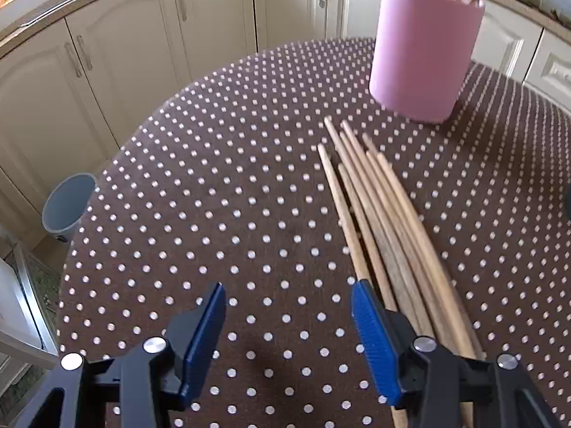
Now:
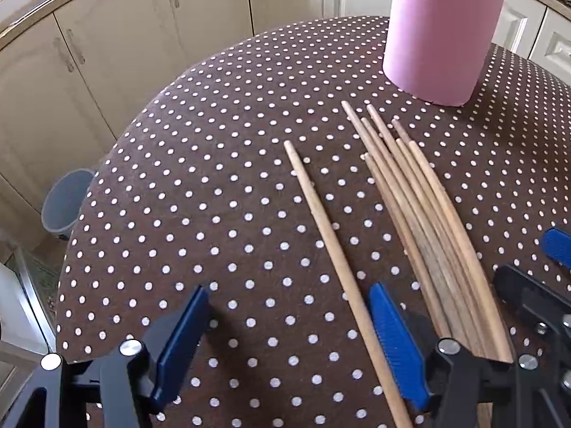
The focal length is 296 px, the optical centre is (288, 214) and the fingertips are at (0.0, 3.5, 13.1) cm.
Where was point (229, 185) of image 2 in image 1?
[222, 186]
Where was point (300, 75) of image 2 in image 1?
[292, 92]
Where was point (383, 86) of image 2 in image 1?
[367, 104]
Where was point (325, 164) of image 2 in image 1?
[307, 171]
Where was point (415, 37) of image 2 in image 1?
[397, 59]
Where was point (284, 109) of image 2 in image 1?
[274, 123]
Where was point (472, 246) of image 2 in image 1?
[433, 246]
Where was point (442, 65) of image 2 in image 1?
[420, 85]
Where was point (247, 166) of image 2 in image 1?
[239, 171]
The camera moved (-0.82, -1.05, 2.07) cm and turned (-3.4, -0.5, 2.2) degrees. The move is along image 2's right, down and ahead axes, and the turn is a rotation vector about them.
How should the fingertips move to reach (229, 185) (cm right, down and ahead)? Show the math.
In image 1: (222, 186)
Lens distortion: too large to triangulate
Depth ~ 15.7 cm
Right of the camera = (x - centre x) * depth / focal length = (229 - 288) * 15.7 / 296 = -3.1 cm
Down from the camera = (y - centre y) * depth / focal length = (185 - 214) * 15.7 / 296 = -1.5 cm
Offset = (right, down, depth) - fingertips = (-3.1, -1.5, 15.7) - (0.0, 3.5, 13.1) = (-3.1, -5.0, 2.6) cm
Is that point where the fingertips would close? no
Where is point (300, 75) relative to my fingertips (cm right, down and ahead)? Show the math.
In image 1: (292, 92)
Lens distortion: too large to triangulate
Depth ~ 21.1 cm
Right of the camera ~ 1.0 cm
Down from the camera ~ -10.7 cm
Offset = (right, down, depth) - fingertips = (1.0, -10.7, 21.1) - (0.0, 3.5, 13.1) = (1.0, -14.2, 8.0) cm
Is that point where the fingertips would close? no
